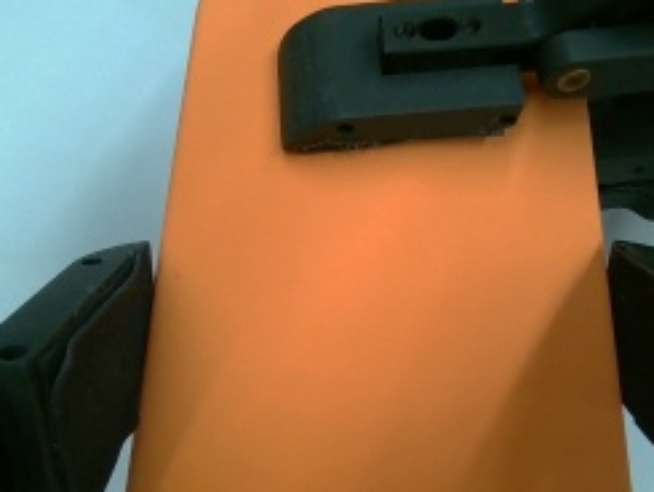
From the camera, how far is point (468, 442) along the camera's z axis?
78 millimetres

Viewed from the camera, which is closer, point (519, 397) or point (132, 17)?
point (519, 397)

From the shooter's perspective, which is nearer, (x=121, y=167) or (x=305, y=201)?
(x=305, y=201)

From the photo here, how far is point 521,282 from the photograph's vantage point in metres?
0.086

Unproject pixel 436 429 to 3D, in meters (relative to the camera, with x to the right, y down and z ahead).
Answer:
(0.015, 0.025, 0.078)

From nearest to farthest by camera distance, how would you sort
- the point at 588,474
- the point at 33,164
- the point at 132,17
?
1. the point at 588,474
2. the point at 33,164
3. the point at 132,17

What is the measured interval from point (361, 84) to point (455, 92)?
0.046ft

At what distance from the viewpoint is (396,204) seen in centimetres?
9.1

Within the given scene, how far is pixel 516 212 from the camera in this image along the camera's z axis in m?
0.090

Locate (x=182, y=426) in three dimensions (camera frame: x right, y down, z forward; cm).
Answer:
(-2.0, 2.5, 7.9)

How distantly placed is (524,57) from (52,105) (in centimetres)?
16.6

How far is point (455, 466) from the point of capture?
0.076 m

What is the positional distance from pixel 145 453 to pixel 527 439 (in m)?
0.053

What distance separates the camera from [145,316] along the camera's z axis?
0.289 feet

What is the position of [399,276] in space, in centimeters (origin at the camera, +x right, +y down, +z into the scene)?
(1.1, 0.5, 8.7)

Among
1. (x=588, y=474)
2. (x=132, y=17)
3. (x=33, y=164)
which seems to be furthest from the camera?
(x=132, y=17)

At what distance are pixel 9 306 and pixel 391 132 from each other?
0.138m

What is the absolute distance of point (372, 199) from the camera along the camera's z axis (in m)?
0.091

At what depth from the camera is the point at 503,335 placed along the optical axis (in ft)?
0.273

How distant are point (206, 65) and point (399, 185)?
0.130 feet

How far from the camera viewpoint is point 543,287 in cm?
8.6

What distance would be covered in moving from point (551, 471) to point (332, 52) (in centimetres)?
6.8

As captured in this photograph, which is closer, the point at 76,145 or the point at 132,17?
the point at 76,145
